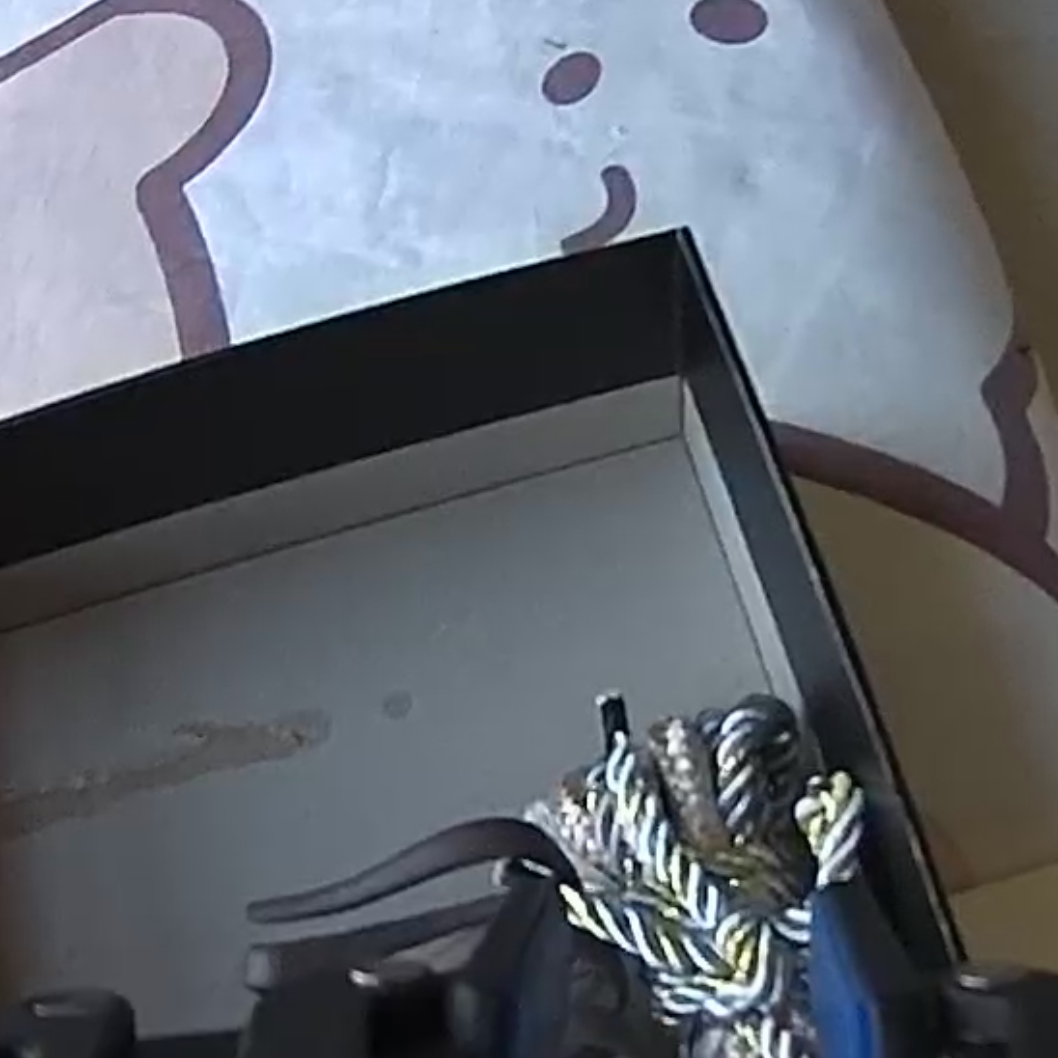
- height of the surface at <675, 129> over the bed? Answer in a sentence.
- It's 0 millimetres up.
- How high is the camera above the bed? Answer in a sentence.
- The camera is at 262 millimetres.
